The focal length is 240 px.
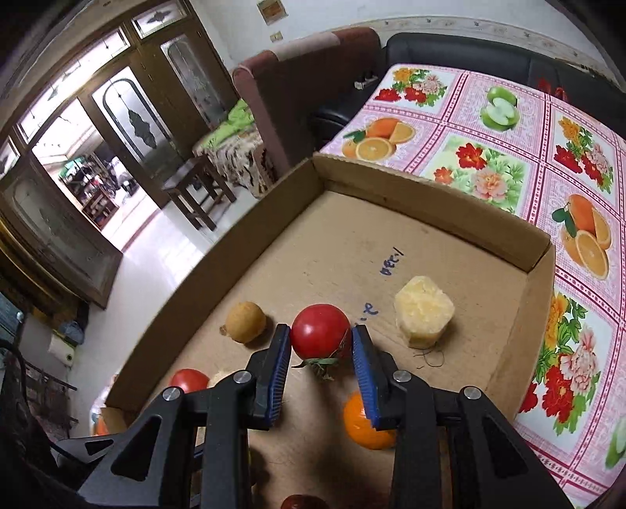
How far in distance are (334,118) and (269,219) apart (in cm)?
102.1

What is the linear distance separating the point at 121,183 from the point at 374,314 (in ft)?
16.65

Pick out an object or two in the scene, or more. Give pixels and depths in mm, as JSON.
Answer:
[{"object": "shallow brown cardboard tray", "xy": [430, 219], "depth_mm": 161}, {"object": "glossy red tomato", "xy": [320, 331], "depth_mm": 112}]

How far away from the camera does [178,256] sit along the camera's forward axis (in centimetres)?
169.1

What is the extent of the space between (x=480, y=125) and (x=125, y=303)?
2.48 m

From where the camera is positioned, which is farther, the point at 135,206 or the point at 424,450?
the point at 135,206

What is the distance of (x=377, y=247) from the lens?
169 mm

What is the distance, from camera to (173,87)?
1719 millimetres

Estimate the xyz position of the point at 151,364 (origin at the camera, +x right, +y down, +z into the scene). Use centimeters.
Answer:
(-14.0, 7.9, 15.3)

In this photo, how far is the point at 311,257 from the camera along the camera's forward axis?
18.3cm

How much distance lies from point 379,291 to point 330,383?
65 millimetres

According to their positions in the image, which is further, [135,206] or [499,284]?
[135,206]

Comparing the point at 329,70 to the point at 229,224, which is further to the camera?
the point at 229,224

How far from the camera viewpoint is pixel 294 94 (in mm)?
941

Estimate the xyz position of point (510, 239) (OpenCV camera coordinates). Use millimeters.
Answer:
(122, -19, 117)

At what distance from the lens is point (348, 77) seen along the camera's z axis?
1.04 metres

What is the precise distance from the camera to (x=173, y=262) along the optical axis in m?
1.68

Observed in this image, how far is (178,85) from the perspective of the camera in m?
1.75
